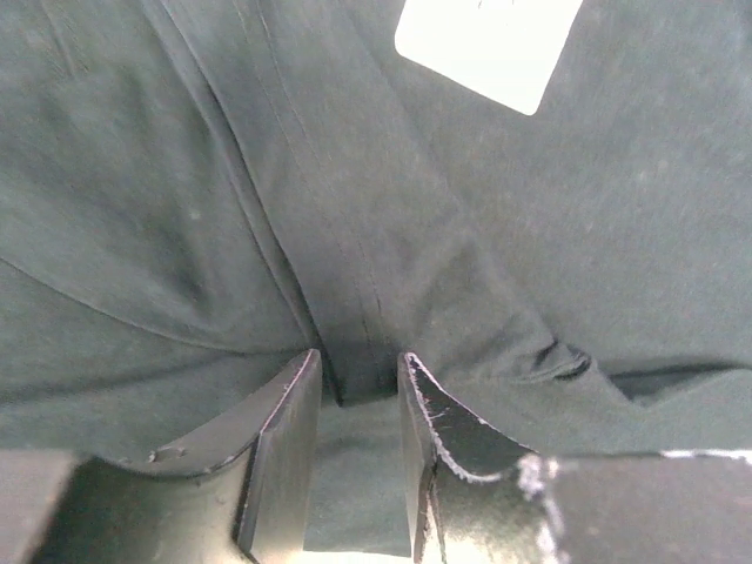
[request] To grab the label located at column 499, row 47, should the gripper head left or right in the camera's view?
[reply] Right.
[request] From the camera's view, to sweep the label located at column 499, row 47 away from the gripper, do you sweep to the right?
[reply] Yes.
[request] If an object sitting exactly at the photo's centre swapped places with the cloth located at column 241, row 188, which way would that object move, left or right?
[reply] Left.
